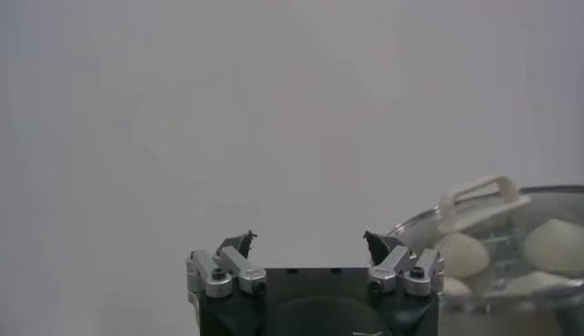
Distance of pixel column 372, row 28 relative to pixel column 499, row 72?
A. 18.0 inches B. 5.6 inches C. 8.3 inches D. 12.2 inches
D.
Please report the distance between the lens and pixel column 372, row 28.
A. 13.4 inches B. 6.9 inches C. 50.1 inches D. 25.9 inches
D.
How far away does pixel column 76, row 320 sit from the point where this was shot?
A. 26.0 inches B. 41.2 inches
A.
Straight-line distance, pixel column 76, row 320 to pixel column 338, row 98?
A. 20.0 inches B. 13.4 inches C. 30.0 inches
C.
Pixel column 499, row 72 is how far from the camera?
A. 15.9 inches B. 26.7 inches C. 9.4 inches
B.
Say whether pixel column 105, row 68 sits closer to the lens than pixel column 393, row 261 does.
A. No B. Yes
A.
